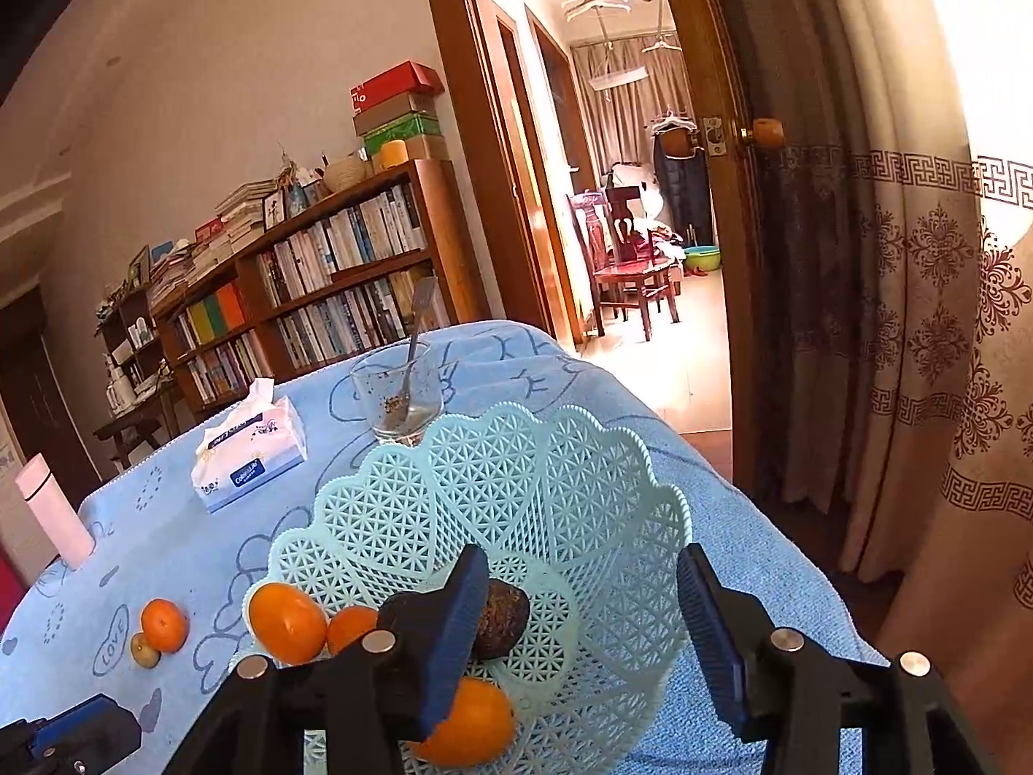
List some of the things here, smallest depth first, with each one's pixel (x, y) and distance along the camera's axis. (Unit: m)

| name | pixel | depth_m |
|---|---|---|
| orange fruit | [479, 726] | 0.131 |
| orange fruit | [287, 623] | 0.156 |
| orange fruit | [351, 623] | 0.171 |
| small brown fruit | [504, 617] | 0.175 |
| dark brown round fruit | [505, 616] | 0.176 |
| clear glass cup | [397, 397] | 0.338 |
| tissue pack | [261, 438] | 0.350 |
| red box | [408, 76] | 0.877 |
| wooden bookshelf | [449, 252] | 1.128 |
| red wooden chair | [602, 221] | 2.704 |
| beige patterned curtain | [617, 120] | 3.959 |

